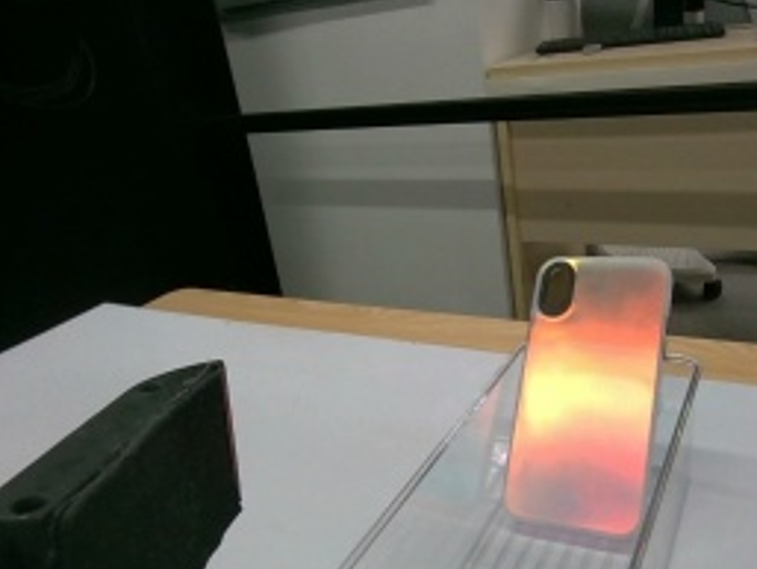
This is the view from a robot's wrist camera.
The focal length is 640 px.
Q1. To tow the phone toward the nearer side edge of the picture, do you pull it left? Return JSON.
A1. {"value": "no"}

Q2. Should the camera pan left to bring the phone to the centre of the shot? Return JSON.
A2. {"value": "no"}

